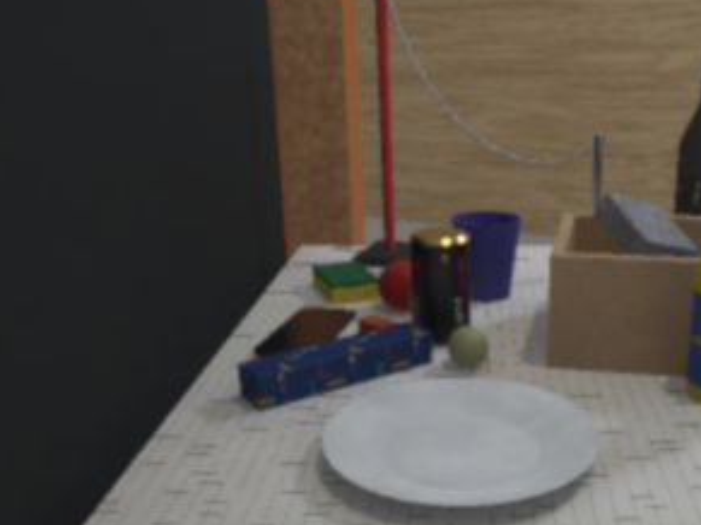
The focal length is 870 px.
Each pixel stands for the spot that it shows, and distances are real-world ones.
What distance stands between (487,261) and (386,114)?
30.0cm

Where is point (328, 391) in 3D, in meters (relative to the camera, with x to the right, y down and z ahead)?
(-0.021, 0.126, 0.842)

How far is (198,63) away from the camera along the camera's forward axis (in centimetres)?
100.1

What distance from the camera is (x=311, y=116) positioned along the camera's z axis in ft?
8.590

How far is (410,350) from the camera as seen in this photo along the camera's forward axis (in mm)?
882

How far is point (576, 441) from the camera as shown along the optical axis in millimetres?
683

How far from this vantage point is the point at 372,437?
72.9 cm

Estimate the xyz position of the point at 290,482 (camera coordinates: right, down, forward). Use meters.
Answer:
(-0.047, 0.174, 0.680)

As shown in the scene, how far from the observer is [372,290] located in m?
1.113

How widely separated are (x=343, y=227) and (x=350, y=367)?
1859 millimetres

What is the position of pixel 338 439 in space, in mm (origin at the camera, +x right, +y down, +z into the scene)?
(-10, 146, 710)

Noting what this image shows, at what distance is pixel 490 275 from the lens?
3.509 ft

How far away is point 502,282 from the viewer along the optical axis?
1.078m

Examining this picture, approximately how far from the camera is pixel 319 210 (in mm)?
2693
